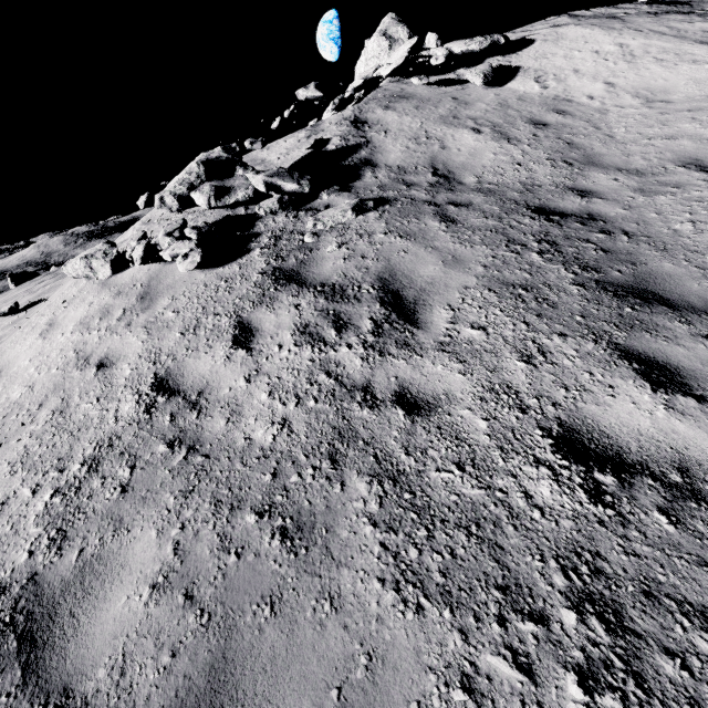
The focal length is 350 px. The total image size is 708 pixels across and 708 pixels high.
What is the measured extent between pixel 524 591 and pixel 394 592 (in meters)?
0.75

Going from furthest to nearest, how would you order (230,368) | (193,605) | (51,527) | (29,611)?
1. (230,368)
2. (51,527)
3. (29,611)
4. (193,605)

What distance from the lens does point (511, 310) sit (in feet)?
12.2

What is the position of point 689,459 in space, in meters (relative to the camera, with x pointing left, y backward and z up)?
(-2.27, -2.39, -0.71)

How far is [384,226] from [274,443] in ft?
12.7

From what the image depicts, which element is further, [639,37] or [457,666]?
[639,37]

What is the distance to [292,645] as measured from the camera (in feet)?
6.58

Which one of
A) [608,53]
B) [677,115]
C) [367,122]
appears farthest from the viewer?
[608,53]

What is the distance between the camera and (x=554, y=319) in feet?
11.6

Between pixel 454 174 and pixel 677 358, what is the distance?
532 centimetres

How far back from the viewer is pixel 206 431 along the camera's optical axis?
3.47 metres

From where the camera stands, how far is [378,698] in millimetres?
1777

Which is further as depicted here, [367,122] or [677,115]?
[367,122]

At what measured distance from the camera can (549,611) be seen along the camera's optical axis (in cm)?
194

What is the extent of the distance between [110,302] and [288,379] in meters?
4.22

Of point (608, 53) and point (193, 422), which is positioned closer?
point (193, 422)

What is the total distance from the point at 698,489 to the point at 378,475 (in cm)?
207

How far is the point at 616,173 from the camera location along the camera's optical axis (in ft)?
20.1

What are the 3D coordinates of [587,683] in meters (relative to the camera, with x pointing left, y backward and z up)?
(-1.12, -1.70, -1.58)

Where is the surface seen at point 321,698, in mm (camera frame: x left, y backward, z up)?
(167, -1812, -1763)

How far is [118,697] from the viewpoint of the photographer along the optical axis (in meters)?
1.96

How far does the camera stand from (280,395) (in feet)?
11.8

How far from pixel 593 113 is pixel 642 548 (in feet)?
32.3
